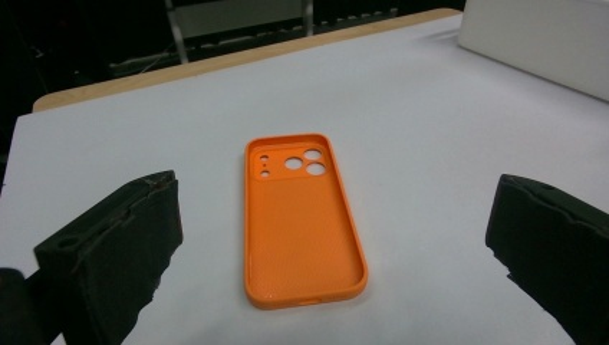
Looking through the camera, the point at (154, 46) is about 193.9 centimetres away.
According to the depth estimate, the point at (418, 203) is 24.0 centimetres from the camera.
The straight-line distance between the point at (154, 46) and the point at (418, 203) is 214.3 centimetres.
